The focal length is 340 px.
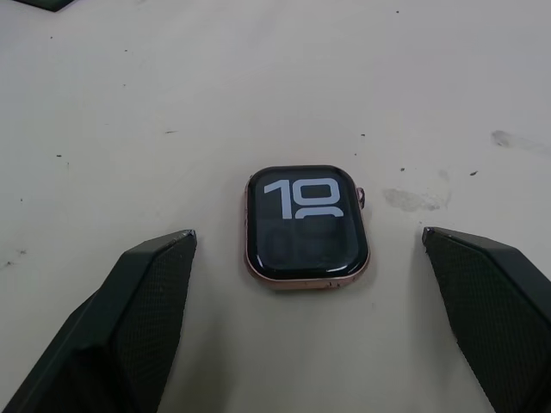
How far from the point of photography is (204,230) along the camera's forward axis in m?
0.11

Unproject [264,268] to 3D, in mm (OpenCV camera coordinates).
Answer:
(-3, 17, 90)

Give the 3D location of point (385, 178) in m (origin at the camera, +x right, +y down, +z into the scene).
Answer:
(0.039, -0.010, 0.118)

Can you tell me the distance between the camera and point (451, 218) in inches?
4.33

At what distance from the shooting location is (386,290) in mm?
97

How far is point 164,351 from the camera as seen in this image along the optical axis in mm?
73

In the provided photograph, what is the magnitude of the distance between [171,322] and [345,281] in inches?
1.80

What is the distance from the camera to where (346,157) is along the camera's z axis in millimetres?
122

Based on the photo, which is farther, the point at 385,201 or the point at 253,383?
the point at 385,201

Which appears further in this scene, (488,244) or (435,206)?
(435,206)

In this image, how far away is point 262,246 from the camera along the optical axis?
94mm

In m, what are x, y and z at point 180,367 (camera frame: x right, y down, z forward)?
(-0.024, 0.041, 0.086)

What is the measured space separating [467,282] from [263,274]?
0.162 ft

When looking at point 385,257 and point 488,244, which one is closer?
point 488,244

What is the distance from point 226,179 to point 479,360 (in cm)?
8.7

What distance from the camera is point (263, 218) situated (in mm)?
99

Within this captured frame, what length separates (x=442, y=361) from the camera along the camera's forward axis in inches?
3.43

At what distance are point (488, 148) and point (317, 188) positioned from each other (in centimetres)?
7.1

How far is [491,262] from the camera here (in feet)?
0.23
